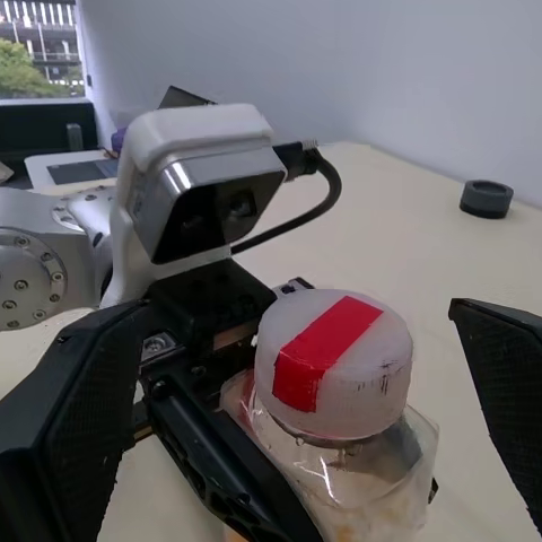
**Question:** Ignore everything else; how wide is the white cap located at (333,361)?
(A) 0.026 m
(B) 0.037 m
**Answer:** B

